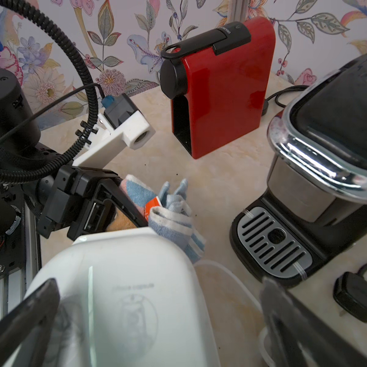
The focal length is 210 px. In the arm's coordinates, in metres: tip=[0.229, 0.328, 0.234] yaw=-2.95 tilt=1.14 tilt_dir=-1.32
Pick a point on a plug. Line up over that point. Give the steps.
Plug: pixel (356, 297)
Spot straight below the gripper: (160, 293)
Offset right in the image ≈ 0.208 m
Offset up in the image ≈ 0.028 m
Image right, in the arm's axes = (cos(yaw), sin(yaw)) = (cos(-2.95), sin(-2.95)) = (-0.982, -0.190)
Image up, in the arm's axes = (-sin(yaw), cos(yaw)) = (0.190, -0.982)
Move = offset right · image right + offset up · image up = 0.208 · (-0.982, -0.190) + 0.028 · (0.190, -0.982) = (-0.199, -0.067) m
Target = tip + move = (0.229, 0.328) + (-0.199, -0.067) = (0.030, 0.261) m
Length of the move = √((-0.199)² + (-0.067)²) = 0.210 m
Already lined up (within 0.02 m)? 0.210 ≥ 0.02, so no
